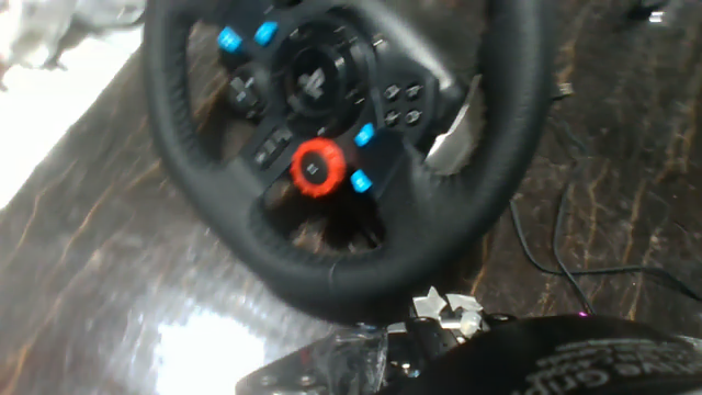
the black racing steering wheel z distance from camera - 29.9cm
